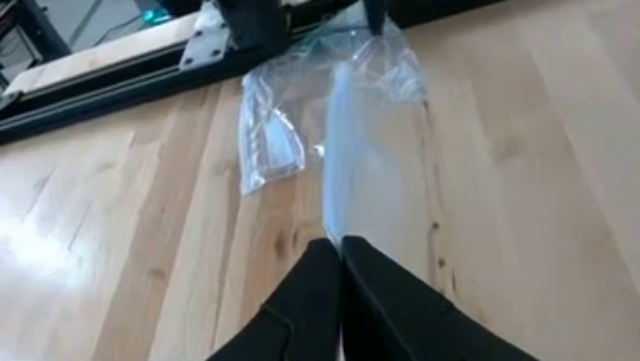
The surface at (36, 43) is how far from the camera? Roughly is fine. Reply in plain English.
It's roughly 167 centimetres from the lens.
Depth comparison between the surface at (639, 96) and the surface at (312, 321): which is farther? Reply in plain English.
The surface at (639, 96) is more distant.
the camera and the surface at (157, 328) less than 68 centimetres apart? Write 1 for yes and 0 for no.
1
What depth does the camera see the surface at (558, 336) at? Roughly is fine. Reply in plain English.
I'd say 26 centimetres.
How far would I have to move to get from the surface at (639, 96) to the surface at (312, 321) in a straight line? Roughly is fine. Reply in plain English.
Just about 35 centimetres.
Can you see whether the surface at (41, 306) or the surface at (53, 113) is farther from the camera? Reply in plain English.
The surface at (53, 113) is the more distant one.
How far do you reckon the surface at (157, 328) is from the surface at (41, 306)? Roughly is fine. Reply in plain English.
I get 11 centimetres.
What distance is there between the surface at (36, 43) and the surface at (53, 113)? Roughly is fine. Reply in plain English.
Approximately 131 centimetres.
